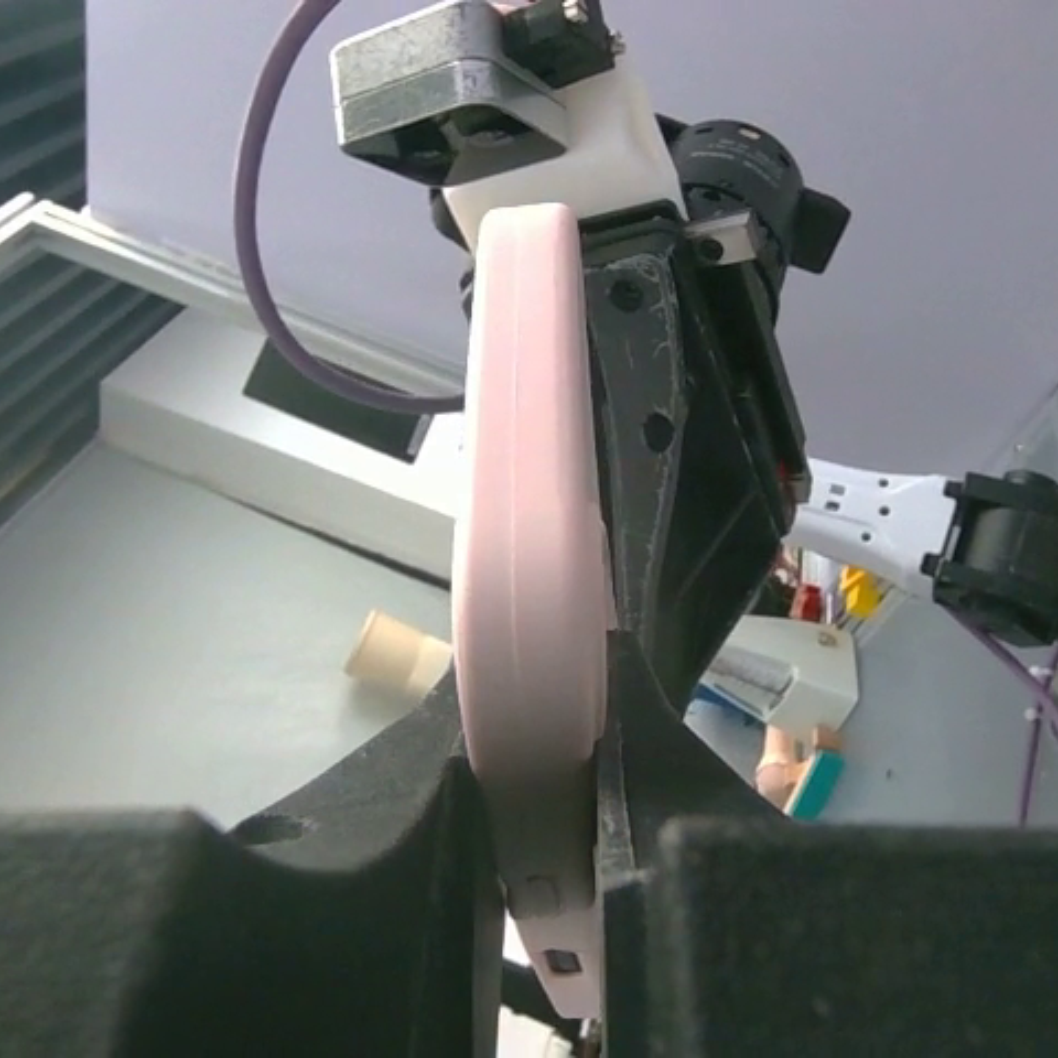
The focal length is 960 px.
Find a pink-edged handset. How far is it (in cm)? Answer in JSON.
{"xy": [534, 605], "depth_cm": 9.2}
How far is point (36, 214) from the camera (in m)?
0.88
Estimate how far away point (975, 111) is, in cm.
67.1
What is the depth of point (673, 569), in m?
0.24
